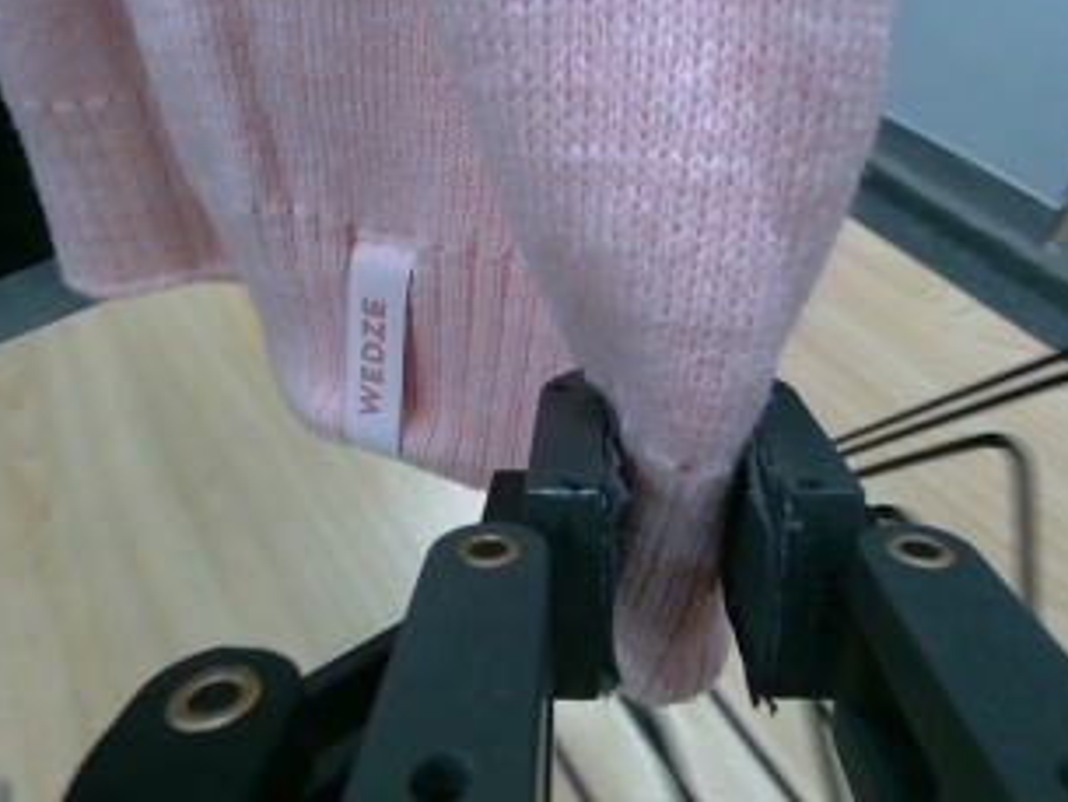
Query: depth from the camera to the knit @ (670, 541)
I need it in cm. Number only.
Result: 9.2
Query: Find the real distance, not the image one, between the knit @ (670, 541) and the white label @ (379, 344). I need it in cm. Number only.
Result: 8.3
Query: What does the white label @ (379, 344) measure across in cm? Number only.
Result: 1.2
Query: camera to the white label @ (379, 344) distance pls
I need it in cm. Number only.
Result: 15.1
